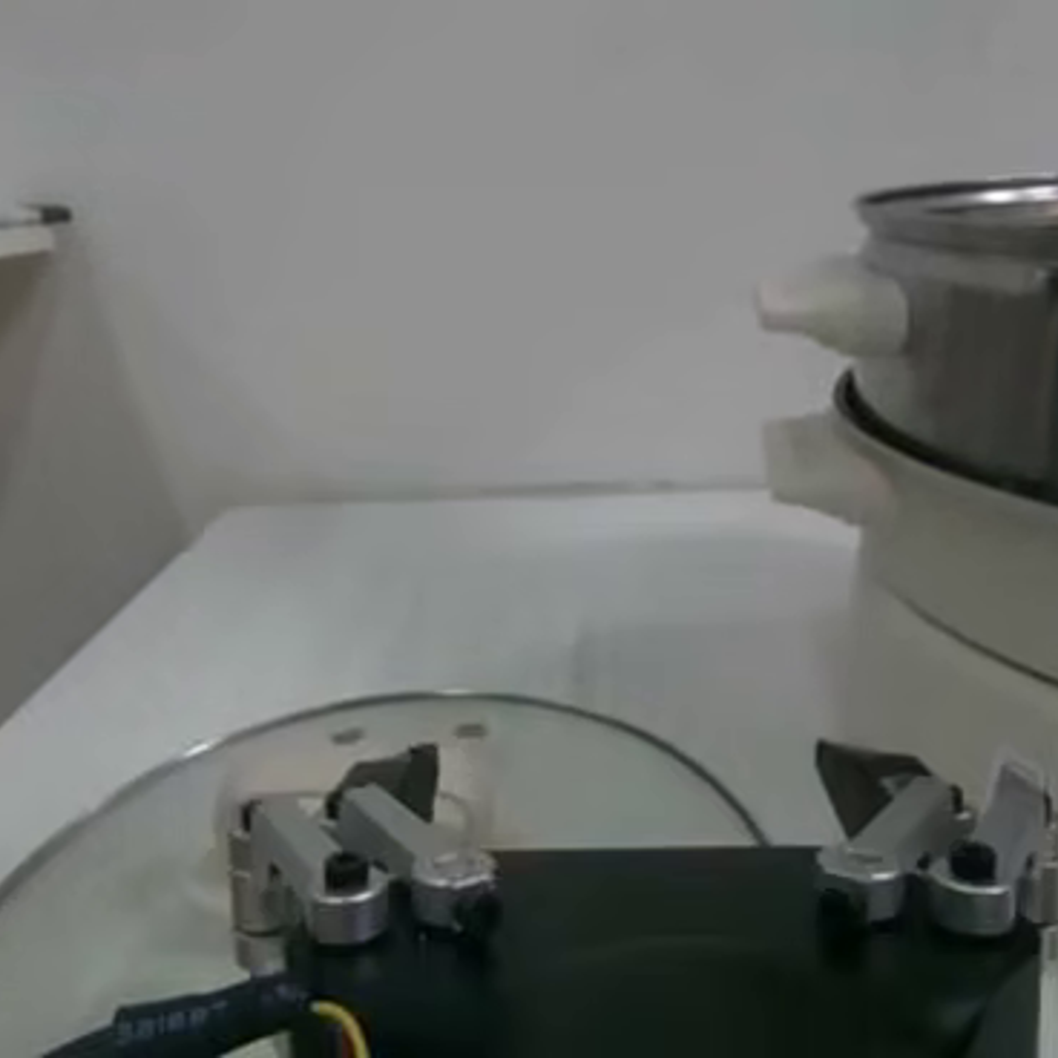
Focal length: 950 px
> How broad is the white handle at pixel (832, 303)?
4.8 centimeters.
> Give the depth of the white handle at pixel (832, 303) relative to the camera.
30.8 centimeters.
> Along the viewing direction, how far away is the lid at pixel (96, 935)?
32.6 centimeters.
